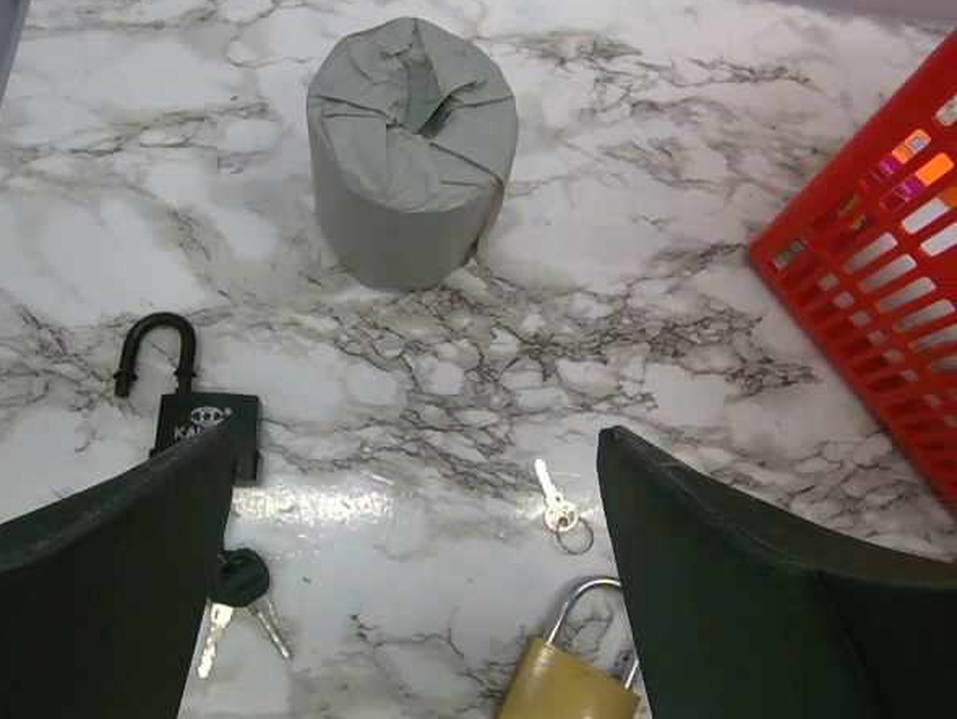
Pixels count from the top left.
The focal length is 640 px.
Checking alignment with the black padlock near column 187, row 413: does the arm go left or right?
(A) right
(B) left
-> B
left or right of the gripper, the brass padlock near column 562, row 703?
(A) left
(B) right
-> B
The key near column 562, row 513 is to the right of the end effector, true?
(A) No
(B) Yes
-> B
Say how far the tool tip is from the grey tape roll.
(A) 44.9 cm
(B) 10.0 cm
(C) 21.2 cm
(D) 95.1 cm
-> C
how far ahead along the gripper direction is the key near column 562, row 513
(A) 13.3 cm
(B) 9.2 cm
-> B
how far do the fingers have to go forward to get to the black padlock near column 187, row 413
(A) 18.8 cm
(B) 11.6 cm
-> B
